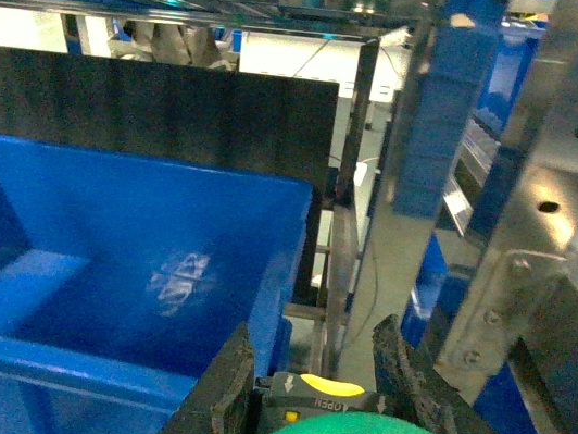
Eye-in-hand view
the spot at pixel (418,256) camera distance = 284 mm
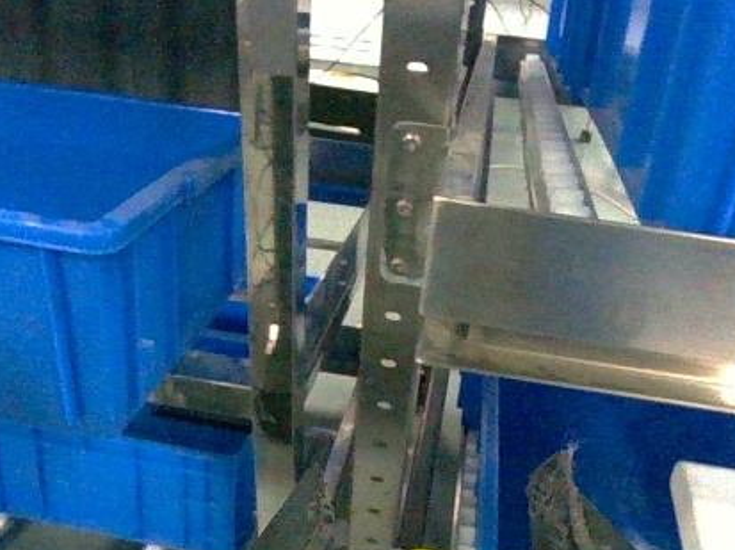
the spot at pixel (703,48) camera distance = 344 mm
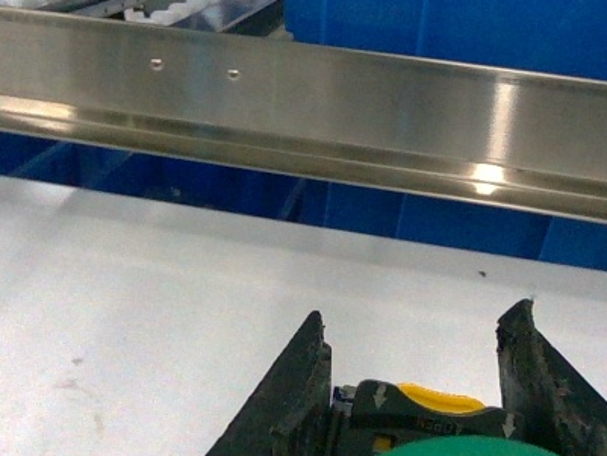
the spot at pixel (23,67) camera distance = 466 mm
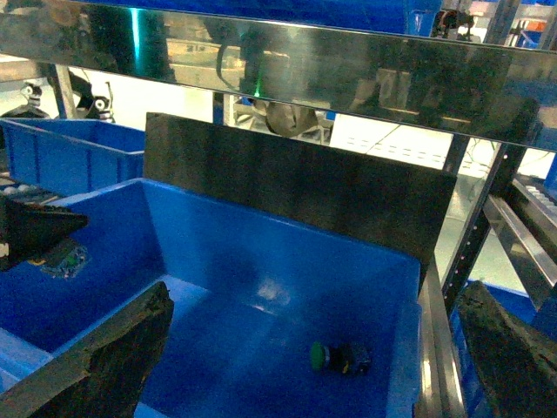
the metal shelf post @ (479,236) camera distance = 859 mm
